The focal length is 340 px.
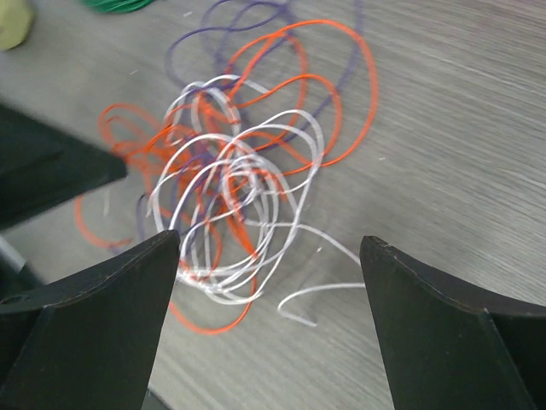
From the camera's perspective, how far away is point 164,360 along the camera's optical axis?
0.270m

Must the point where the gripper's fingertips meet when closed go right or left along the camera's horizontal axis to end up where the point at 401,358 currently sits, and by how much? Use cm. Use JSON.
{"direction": "right", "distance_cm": 4.2}

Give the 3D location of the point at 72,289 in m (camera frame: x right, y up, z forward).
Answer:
(-0.051, -0.021, 0.083)

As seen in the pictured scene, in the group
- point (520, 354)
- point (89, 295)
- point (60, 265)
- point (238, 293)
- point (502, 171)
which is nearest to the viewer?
point (520, 354)

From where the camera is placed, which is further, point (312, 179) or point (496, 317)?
point (312, 179)

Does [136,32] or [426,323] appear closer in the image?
[426,323]

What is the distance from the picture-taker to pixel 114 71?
31.9 cm

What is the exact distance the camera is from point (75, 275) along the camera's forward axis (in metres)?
0.095

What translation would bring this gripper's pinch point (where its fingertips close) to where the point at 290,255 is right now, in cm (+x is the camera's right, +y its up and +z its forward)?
(1.5, -2.0, 9.8)

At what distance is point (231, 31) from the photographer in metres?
0.284

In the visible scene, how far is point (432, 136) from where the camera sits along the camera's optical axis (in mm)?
226

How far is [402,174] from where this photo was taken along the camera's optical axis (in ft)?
0.752

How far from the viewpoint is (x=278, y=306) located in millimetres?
246

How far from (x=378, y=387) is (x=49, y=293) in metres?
0.211

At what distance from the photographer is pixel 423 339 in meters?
0.088

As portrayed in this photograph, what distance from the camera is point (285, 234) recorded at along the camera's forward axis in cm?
25.0

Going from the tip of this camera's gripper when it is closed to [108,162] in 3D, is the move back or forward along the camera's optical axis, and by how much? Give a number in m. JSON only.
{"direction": "forward", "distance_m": 0.028}

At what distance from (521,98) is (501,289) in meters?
0.122

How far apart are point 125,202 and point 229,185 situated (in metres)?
0.103

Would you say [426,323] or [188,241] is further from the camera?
[188,241]

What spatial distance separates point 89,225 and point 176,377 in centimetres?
15.7

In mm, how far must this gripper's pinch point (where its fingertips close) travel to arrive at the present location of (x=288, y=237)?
98

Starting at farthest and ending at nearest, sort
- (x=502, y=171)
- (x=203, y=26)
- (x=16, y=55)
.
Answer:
(x=16, y=55) → (x=203, y=26) → (x=502, y=171)

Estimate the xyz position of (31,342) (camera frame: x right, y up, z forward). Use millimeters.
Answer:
(-44, -25, 60)

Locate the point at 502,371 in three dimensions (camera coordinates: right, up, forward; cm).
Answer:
(4.2, -3.0, 6.1)

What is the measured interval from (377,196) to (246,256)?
10.7 cm

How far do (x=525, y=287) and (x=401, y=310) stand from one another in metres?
0.150
